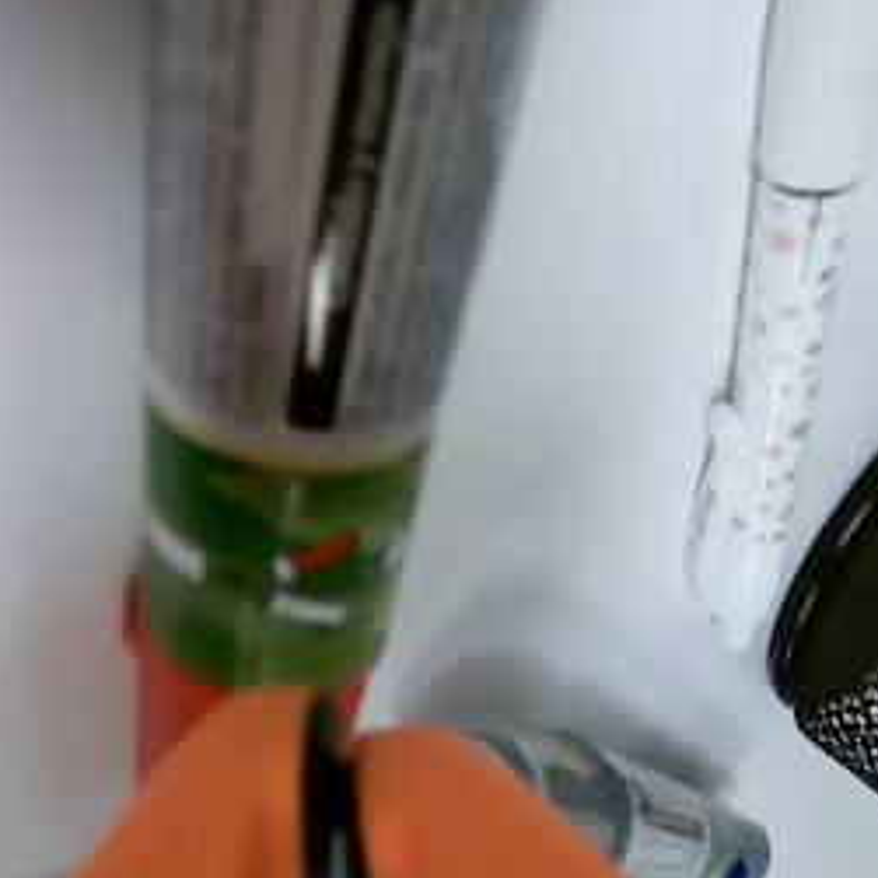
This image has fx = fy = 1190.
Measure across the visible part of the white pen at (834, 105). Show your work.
Actual size ≈ 1.1 cm
Opposite edges: (762, 95), (876, 112)
Size in pixels = √((876 - 762)² + (112 - 95)²) = 115 px
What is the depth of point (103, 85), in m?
0.070
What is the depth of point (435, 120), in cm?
6.2
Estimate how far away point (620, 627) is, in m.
0.164
